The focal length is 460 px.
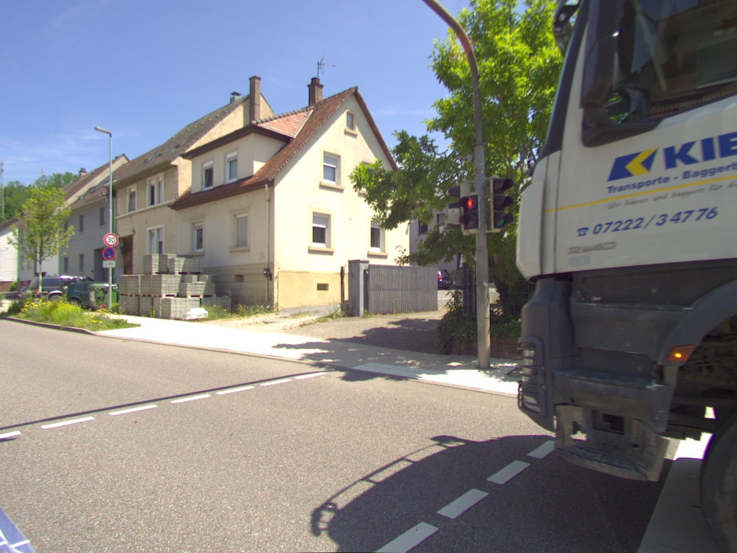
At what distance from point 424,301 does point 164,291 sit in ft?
33.2

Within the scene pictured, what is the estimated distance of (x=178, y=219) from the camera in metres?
23.1

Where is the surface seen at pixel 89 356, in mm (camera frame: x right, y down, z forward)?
(-5787, 1619, 9273)

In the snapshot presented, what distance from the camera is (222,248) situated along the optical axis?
20258 mm

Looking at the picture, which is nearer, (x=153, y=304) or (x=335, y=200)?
(x=153, y=304)

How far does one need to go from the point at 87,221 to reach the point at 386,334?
2886 centimetres

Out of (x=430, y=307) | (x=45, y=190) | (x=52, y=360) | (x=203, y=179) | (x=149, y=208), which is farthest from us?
(x=149, y=208)

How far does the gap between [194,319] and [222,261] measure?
4.86 meters

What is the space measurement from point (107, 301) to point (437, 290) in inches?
610

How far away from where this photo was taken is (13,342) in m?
11.6

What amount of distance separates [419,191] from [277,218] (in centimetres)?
1038

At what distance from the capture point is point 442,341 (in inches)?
412

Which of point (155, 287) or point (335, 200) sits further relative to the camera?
point (335, 200)

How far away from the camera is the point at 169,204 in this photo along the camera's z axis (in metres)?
23.6

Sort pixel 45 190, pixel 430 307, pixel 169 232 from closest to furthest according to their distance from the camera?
pixel 430 307, pixel 45 190, pixel 169 232

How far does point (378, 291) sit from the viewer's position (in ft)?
49.8

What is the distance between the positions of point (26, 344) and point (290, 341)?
21.6ft

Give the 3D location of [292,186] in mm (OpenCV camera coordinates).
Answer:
(-3080, -3541, 18502)

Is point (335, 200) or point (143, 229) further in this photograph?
point (143, 229)

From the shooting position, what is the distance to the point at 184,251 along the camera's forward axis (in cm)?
2258

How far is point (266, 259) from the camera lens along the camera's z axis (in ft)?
58.9

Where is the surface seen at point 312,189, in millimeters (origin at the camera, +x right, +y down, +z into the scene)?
(-2358, -3562, 19232)

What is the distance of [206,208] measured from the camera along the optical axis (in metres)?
21.3
